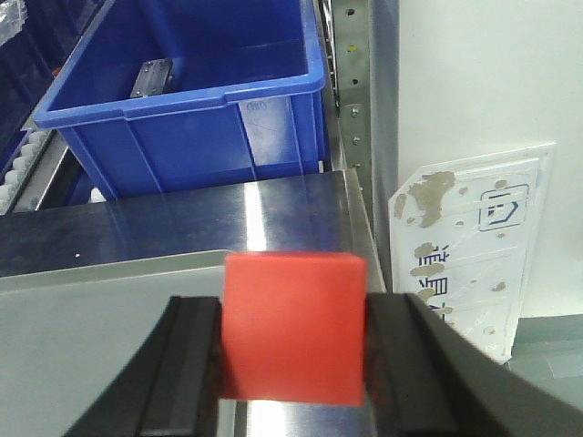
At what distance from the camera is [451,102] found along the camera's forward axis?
76.0 cm

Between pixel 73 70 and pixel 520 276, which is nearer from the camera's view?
pixel 73 70

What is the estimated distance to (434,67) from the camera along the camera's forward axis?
28.48 inches

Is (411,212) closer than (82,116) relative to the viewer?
No

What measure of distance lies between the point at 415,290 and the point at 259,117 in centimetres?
62.2

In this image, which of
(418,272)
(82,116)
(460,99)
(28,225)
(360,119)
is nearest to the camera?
(82,116)

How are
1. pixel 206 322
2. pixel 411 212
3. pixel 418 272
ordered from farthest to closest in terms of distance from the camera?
pixel 418 272 → pixel 411 212 → pixel 206 322

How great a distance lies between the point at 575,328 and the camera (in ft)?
3.816

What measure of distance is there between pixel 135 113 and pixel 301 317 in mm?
466

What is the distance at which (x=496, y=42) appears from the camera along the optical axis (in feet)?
2.297

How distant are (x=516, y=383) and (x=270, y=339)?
5.0 cm

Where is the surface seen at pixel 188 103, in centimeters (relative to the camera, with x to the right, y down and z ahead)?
(-11.4, -11.2, 50.4)

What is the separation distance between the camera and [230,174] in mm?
601

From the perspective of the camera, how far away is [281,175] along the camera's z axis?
23.67 inches

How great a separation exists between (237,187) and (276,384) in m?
0.495

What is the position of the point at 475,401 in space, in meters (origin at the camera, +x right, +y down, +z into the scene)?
(0.029, 0.031, 0.071)

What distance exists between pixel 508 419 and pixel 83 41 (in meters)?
0.730

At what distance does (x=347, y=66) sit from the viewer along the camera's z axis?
636 mm

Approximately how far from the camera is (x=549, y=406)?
0.070 metres

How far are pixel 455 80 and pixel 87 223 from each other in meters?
0.594

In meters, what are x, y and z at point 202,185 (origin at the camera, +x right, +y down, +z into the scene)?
(-0.119, -0.025, 0.615)

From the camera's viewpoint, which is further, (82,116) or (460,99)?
(460,99)

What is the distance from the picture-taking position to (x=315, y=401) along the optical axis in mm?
107
